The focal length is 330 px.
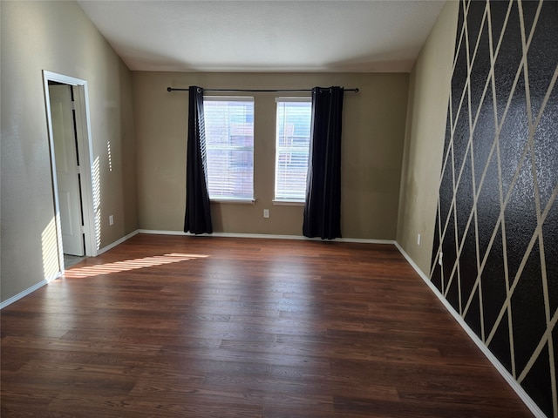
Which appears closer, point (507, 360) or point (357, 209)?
point (507, 360)

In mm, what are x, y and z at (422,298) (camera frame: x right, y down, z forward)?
(1262, 787, 2918)

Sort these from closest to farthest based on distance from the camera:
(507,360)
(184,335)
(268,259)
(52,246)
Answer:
(507,360) < (184,335) < (52,246) < (268,259)

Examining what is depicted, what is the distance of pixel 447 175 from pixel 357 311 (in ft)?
4.58

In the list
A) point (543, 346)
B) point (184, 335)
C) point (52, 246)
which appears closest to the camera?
point (543, 346)

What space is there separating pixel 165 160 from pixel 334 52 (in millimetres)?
2613

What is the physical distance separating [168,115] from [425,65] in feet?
10.6

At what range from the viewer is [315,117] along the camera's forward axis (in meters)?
4.23

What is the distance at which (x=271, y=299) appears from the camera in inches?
112

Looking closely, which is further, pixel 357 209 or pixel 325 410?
pixel 357 209

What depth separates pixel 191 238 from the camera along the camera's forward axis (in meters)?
4.59

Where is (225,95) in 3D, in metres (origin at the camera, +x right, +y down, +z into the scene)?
(-0.71, -1.51, 4.40)

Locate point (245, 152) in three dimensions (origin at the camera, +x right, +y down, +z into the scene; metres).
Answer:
(-0.46, -0.77, 4.54)

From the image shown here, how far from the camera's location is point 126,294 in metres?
2.86

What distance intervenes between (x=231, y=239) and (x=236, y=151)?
3.99 feet

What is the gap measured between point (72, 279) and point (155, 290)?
891 mm

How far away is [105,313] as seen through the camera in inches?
100

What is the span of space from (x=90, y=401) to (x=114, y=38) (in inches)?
148

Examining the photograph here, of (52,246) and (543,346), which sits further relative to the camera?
(52,246)

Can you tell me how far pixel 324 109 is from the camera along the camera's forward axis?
13.9 ft

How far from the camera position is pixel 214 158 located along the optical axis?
15.1 feet

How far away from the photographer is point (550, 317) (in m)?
1.57

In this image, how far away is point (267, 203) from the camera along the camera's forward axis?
15.3ft
